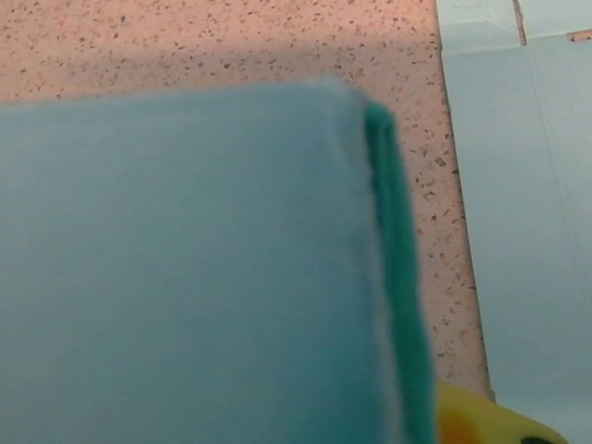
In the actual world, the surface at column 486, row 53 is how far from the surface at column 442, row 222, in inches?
3.2 in
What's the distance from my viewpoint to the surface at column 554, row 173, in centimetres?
19.1 cm
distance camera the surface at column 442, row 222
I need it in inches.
7.8 in
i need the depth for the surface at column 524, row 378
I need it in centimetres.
17.2 cm
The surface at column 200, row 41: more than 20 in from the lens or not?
nope
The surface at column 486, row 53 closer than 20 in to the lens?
yep
